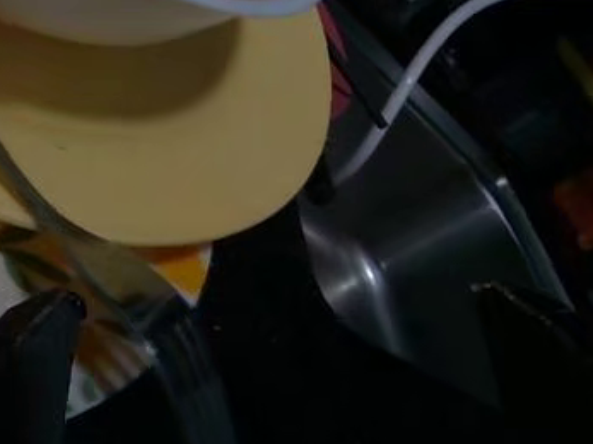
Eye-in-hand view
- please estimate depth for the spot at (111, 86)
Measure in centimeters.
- 16.9 cm.
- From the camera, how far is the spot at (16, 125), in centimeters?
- 13.7 cm.
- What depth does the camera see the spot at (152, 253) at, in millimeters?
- 151 mm.
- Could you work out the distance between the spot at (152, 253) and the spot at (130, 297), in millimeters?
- 20 mm.
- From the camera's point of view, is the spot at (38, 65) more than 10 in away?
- No.
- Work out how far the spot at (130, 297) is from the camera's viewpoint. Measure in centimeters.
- 13.2 cm.
